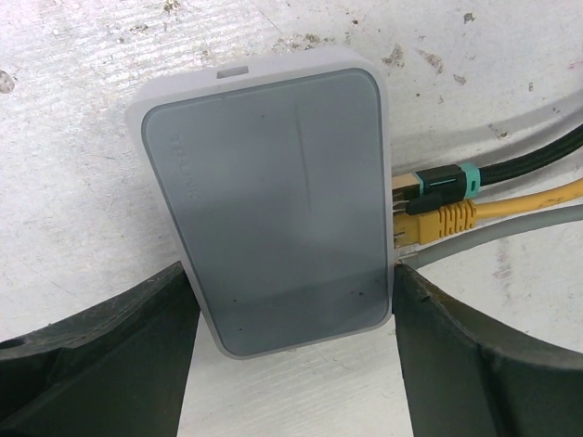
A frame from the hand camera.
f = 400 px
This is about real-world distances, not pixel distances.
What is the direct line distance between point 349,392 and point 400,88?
14 centimeters
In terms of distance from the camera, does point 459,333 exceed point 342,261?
nope
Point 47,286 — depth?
16 centimeters
